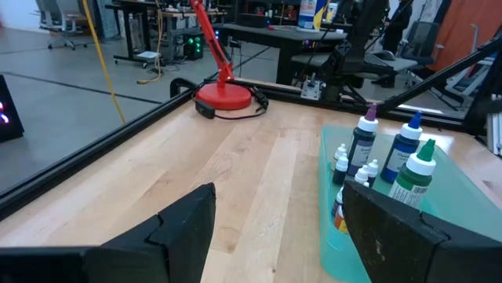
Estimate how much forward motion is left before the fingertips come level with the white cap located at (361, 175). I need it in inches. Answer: 8.6 in
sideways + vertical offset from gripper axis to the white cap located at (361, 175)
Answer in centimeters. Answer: right by 14.0 cm, then down by 10.6 cm
